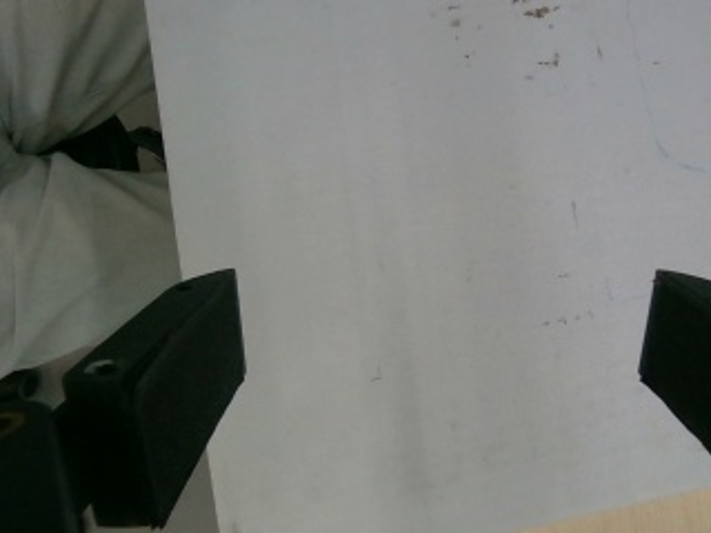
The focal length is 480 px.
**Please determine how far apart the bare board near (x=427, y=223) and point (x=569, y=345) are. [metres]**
approx. 0.113 m

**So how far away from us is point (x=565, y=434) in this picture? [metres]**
approx. 0.276 m

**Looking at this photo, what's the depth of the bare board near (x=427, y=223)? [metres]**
approx. 0.285 m

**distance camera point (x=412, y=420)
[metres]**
approx. 0.276 m

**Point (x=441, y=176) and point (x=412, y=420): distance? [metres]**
approx. 0.145 m

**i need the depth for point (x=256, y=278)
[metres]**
approx. 0.282 m

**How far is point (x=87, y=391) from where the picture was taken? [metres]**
approx. 0.063 m

